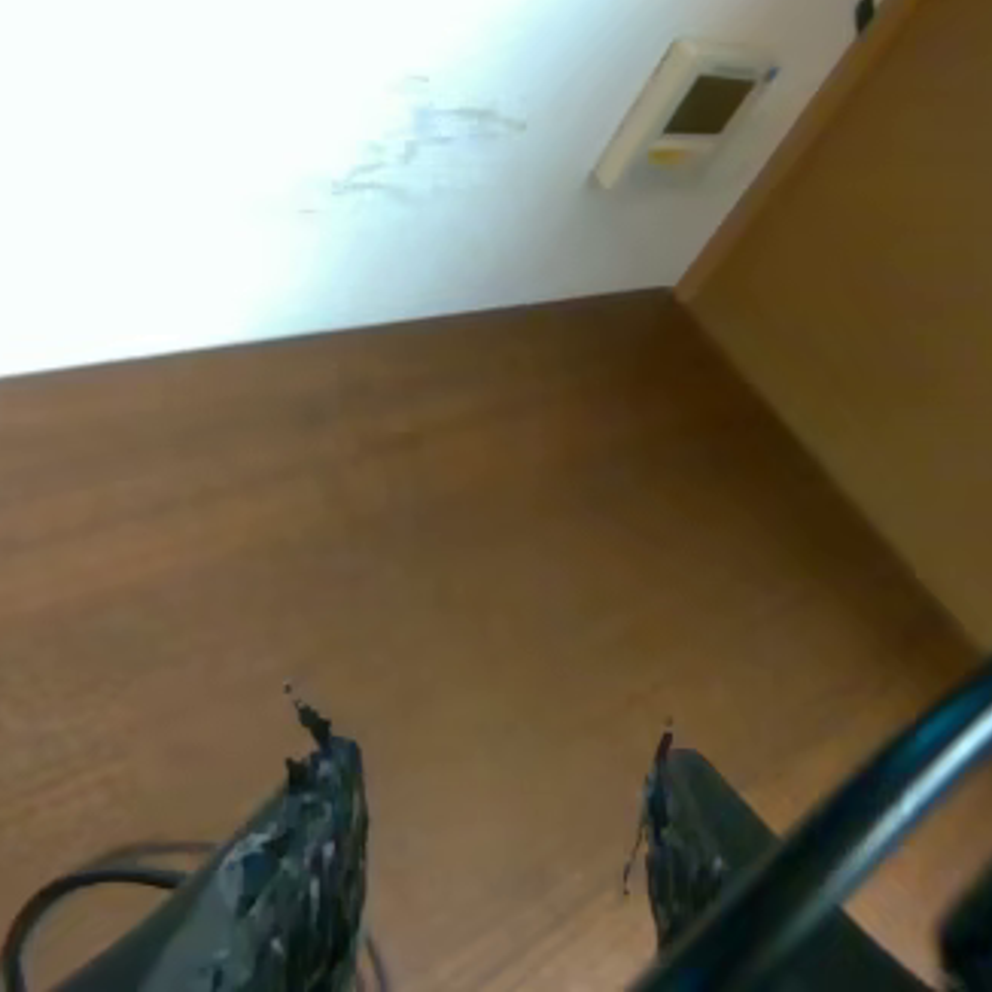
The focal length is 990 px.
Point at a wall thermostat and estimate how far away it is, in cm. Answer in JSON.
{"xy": [713, 77], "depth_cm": 72.4}
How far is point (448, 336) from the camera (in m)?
0.774
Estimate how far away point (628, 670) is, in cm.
63.9
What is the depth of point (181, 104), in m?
0.488
